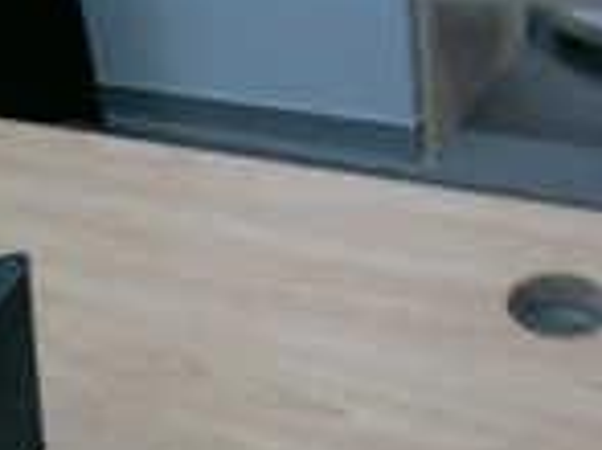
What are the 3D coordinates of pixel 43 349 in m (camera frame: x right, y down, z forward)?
(-0.127, 0.062, 0.434)

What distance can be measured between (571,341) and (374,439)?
0.102 metres

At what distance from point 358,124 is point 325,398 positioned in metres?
1.432

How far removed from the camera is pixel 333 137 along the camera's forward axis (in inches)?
71.56

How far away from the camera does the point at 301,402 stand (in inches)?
14.97

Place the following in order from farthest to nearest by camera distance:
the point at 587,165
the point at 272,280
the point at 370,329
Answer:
the point at 587,165 > the point at 272,280 > the point at 370,329

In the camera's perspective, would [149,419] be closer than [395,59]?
Yes

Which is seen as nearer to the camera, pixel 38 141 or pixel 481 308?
pixel 481 308

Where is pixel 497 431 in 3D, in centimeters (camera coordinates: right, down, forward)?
(7.8, 8.3, 35.3)

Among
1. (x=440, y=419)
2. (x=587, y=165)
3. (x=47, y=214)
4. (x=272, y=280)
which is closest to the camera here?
(x=440, y=419)

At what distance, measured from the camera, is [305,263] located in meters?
0.467

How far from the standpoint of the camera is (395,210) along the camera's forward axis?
1.642ft

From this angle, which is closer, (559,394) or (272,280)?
(559,394)

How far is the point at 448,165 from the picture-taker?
1702 mm

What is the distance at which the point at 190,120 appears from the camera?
6.487 feet

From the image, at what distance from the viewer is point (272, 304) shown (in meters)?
0.441

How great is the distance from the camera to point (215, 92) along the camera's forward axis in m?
1.925

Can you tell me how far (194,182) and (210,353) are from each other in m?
0.171

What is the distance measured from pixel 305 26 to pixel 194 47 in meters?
0.280

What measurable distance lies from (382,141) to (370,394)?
1.419 m

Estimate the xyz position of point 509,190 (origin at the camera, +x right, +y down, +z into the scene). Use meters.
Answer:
(0.373, -0.061, 1.596)

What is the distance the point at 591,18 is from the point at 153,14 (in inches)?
36.90

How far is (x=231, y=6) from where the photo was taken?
5.853ft
